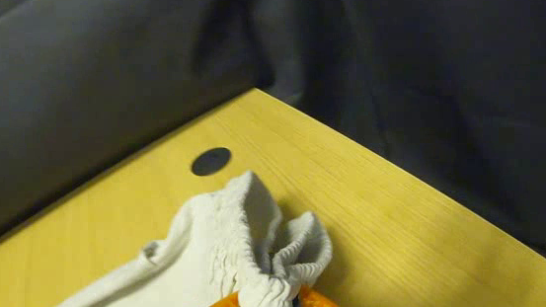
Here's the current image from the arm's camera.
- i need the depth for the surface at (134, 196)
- 344mm
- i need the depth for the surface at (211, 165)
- 350mm
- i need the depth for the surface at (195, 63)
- 482mm
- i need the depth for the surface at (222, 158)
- 356mm
